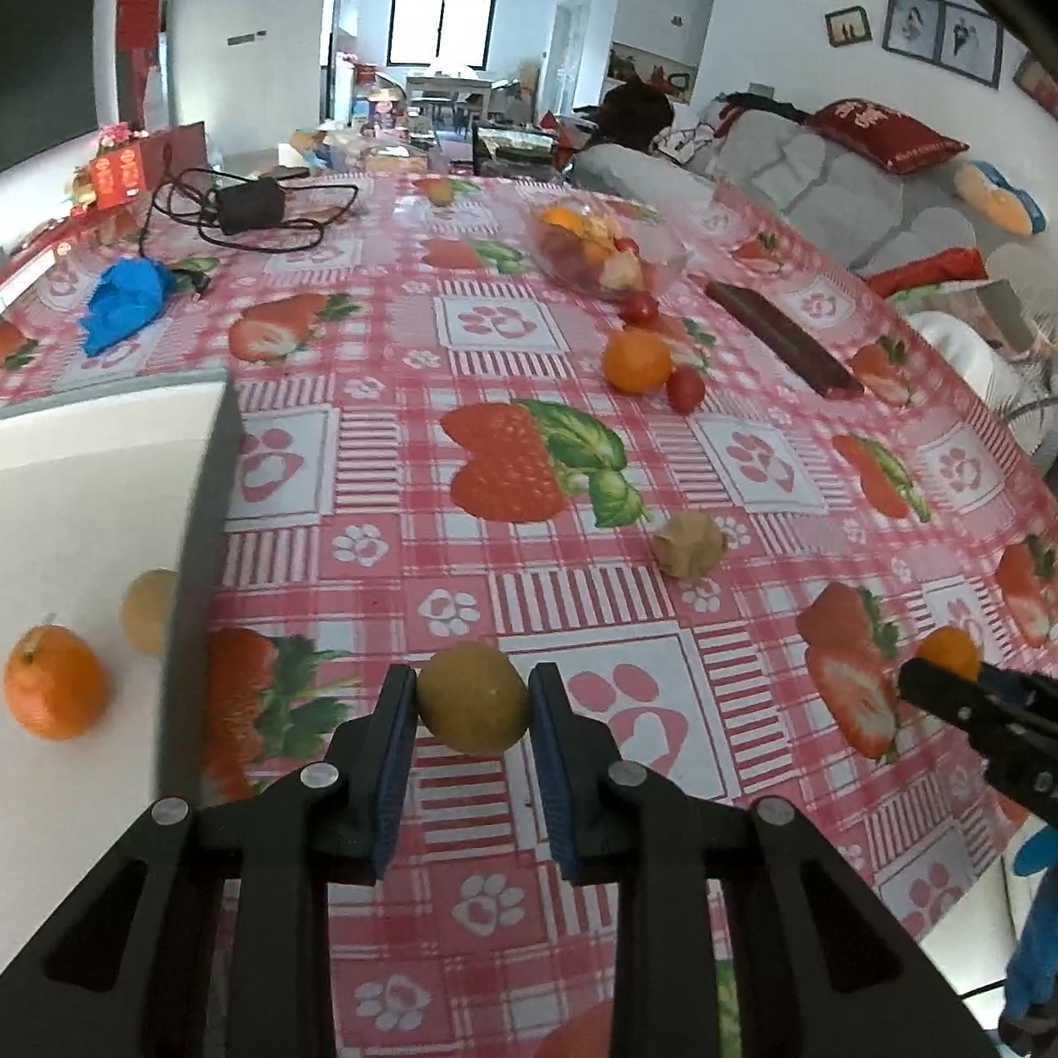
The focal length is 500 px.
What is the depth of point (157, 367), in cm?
23.6
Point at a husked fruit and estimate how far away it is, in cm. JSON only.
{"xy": [686, 544], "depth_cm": 16.7}
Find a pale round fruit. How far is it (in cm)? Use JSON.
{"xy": [148, 612], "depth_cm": 12.7}
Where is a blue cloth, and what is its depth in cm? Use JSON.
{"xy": [124, 304], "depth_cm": 26.4}
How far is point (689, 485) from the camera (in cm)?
21.6
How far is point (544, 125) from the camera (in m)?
1.795
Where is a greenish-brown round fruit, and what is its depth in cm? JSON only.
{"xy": [474, 698], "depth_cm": 10.4}
